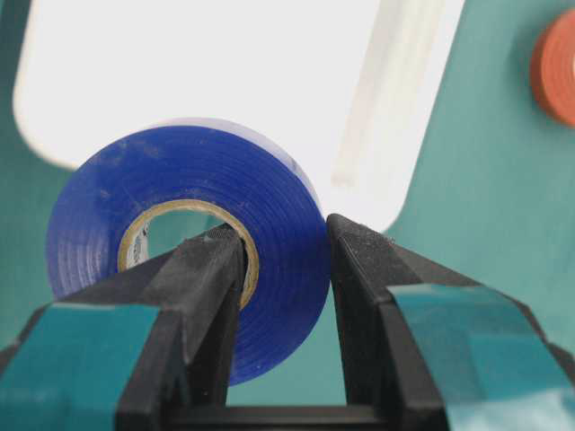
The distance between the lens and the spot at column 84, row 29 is 34.1 centimeters.
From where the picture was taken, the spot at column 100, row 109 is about 35.5 centimeters away.
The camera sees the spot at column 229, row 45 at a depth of 34.8 centimeters.
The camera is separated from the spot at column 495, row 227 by 36.2 centimeters.
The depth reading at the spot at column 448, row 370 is 7.5 centimeters.
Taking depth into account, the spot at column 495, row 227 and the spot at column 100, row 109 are 25.9 centimeters apart.
